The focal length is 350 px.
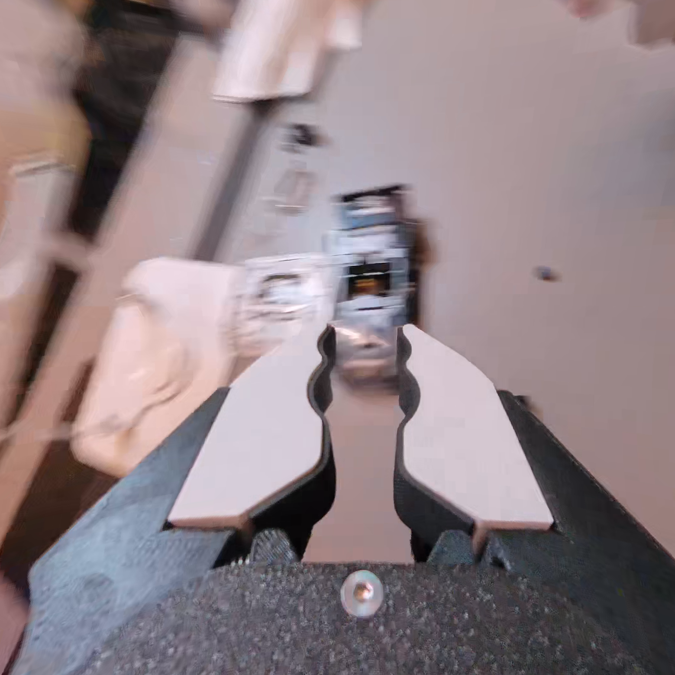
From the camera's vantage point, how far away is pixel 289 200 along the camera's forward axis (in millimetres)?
366

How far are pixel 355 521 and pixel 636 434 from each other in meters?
0.202

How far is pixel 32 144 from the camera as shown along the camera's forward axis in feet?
0.669

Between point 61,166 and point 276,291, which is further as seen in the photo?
point 276,291

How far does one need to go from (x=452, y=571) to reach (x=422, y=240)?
0.921 ft

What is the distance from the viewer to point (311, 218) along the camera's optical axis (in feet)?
1.153

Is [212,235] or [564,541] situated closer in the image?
[564,541]

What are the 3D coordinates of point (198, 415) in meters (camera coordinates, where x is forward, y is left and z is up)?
(0.086, 0.032, -0.019)

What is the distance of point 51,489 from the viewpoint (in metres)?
0.401

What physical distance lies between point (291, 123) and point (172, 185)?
0.543 ft

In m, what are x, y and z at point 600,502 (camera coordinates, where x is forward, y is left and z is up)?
(0.060, -0.050, -0.031)

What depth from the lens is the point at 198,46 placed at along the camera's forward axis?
496 mm

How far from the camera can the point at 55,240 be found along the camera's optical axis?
246 millimetres

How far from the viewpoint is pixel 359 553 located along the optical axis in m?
0.253

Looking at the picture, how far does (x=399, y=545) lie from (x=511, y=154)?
1.053ft

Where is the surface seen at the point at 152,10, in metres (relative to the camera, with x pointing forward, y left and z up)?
(1.941, 0.908, 1.636)

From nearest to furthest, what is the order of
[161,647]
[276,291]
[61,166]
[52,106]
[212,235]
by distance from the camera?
[161,647] < [52,106] < [61,166] < [276,291] < [212,235]

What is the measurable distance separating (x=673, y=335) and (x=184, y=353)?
15.77 inches

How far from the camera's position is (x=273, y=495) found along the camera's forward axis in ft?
0.215

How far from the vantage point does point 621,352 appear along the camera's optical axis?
0.216 meters

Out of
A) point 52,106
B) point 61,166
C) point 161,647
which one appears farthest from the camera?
point 61,166

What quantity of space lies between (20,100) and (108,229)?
0.303 meters
